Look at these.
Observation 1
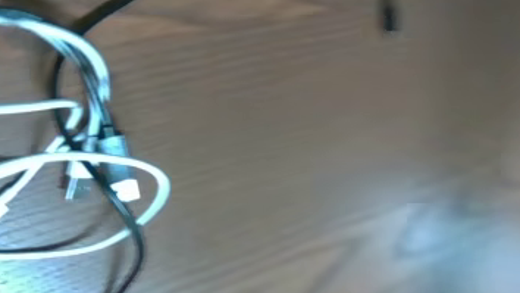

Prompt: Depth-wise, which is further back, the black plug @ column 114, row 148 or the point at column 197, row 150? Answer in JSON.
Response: {"result": "point at column 197, row 150"}

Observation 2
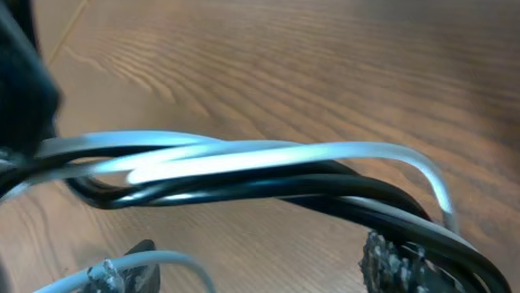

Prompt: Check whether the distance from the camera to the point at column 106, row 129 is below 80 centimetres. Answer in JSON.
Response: {"result": true}

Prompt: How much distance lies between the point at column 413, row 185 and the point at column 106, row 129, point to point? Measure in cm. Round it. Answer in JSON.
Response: {"result_cm": 42}

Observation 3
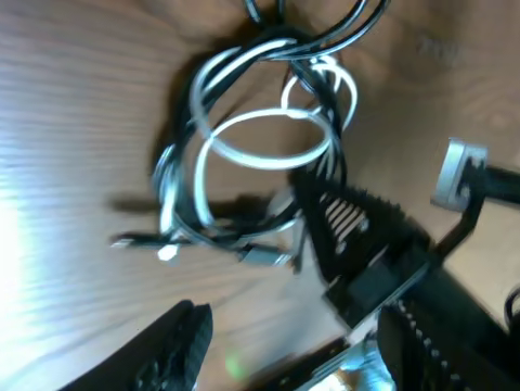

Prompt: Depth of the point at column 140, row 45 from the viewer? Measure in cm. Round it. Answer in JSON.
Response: {"result_cm": 15}

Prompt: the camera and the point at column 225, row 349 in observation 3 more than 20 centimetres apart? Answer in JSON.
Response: {"result": true}

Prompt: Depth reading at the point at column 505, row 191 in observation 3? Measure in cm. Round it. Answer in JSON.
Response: {"result_cm": 18}

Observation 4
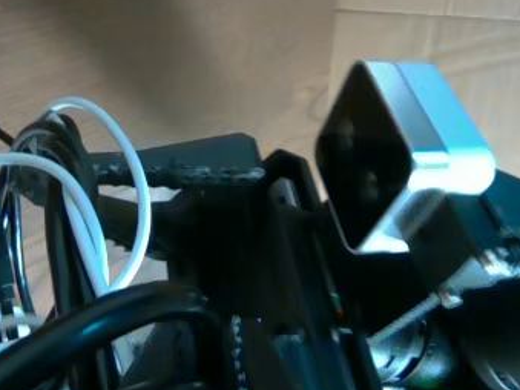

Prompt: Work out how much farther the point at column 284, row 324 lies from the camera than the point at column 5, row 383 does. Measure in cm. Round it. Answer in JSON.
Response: {"result_cm": 7}

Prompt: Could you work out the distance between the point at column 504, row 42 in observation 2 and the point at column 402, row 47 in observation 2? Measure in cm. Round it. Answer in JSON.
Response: {"result_cm": 7}

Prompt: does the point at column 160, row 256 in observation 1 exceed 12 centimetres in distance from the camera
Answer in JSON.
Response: {"result": true}

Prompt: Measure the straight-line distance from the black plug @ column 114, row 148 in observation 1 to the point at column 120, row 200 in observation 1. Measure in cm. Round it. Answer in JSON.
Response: {"result_cm": 3}

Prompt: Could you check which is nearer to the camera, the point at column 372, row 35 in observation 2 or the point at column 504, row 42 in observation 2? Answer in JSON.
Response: {"result": "point at column 504, row 42 in observation 2"}

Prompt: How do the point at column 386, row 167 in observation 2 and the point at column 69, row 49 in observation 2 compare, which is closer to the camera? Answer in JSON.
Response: {"result": "point at column 386, row 167 in observation 2"}

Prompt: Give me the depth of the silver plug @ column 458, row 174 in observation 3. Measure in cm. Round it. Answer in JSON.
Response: {"result_cm": 19}

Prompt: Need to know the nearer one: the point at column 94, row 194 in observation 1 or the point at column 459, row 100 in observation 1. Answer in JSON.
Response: {"result": "point at column 94, row 194 in observation 1"}

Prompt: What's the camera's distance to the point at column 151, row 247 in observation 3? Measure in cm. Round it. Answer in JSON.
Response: {"result_cm": 21}

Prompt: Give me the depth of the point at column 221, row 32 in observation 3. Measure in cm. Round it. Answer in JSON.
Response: {"result_cm": 17}

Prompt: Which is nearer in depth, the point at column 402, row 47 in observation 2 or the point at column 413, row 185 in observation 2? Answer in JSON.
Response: {"result": "point at column 413, row 185 in observation 2"}

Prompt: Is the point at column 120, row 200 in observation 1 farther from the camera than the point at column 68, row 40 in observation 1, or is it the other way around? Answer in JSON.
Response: {"result": "point at column 120, row 200 in observation 1"}

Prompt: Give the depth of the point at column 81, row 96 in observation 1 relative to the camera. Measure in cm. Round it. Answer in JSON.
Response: {"result_cm": 24}

